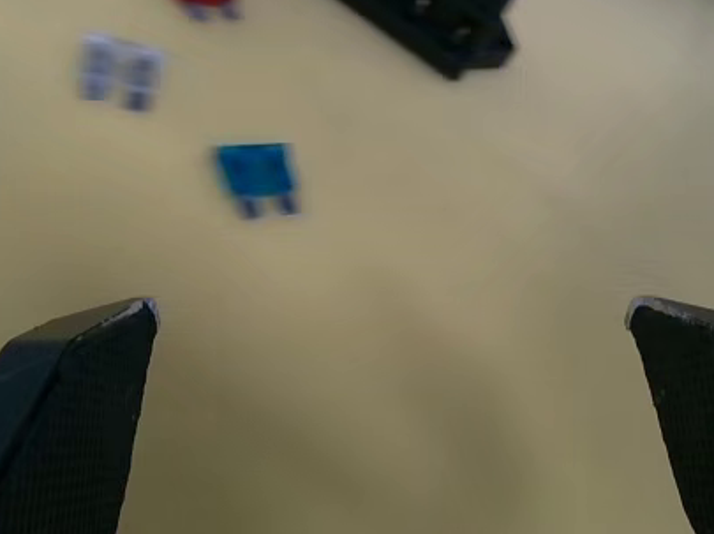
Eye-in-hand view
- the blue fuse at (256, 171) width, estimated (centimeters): 1.8
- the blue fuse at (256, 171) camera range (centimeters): 16.8
